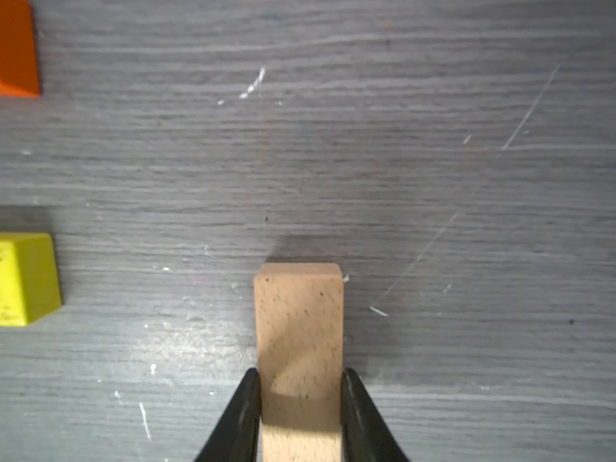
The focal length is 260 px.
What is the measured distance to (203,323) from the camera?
0.342 ft

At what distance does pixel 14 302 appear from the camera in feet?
0.30

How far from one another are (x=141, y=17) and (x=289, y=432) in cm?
13.9

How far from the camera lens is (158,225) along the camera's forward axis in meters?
0.10

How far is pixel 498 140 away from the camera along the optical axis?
8.9 cm

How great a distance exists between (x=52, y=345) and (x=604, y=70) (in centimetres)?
22.6

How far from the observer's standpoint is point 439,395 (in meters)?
0.10

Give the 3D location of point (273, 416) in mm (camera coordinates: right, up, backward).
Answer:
(-11, -57, -85)

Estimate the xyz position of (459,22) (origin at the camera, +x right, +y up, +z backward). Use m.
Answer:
(0.049, 0.062, -0.084)

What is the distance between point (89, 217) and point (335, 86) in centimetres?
10.3

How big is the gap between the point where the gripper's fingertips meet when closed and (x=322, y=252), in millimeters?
44

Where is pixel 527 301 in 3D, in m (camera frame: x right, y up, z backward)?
(0.082, -0.025, -0.096)

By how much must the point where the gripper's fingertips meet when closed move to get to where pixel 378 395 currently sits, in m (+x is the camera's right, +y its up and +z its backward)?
(0.029, -0.012, -0.011)

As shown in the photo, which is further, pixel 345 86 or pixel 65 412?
pixel 65 412

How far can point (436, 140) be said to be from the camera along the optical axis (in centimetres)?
9.0

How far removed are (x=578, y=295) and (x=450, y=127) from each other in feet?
0.24

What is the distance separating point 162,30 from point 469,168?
0.11m

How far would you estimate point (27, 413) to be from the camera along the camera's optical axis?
0.12 metres

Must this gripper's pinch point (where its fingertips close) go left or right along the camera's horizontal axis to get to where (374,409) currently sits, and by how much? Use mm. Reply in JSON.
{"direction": "right", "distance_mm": 19}

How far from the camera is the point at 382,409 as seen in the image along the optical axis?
0.11 m

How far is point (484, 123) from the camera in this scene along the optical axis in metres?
0.09

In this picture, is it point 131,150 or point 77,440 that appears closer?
point 131,150

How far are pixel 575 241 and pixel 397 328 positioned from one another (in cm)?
6.9

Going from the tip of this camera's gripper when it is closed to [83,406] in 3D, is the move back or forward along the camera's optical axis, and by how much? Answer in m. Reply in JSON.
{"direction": "forward", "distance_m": 0.018}

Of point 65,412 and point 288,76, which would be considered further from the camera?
point 65,412
